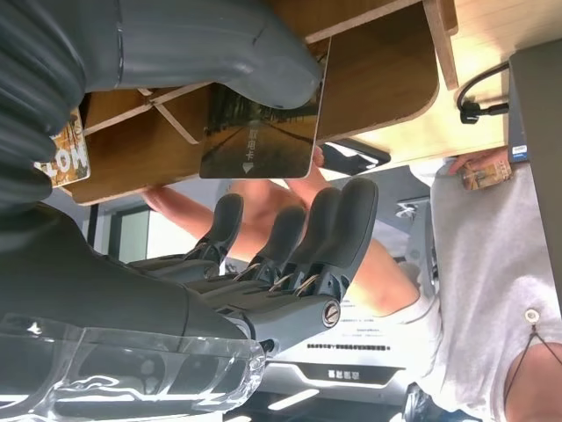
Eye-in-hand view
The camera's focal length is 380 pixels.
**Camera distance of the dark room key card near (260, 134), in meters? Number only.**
0.145

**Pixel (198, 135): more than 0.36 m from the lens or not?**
no

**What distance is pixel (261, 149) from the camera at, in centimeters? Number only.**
14.3

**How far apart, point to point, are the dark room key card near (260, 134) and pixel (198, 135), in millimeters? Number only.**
29

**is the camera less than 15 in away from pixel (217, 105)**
yes

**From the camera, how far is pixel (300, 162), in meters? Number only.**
0.134

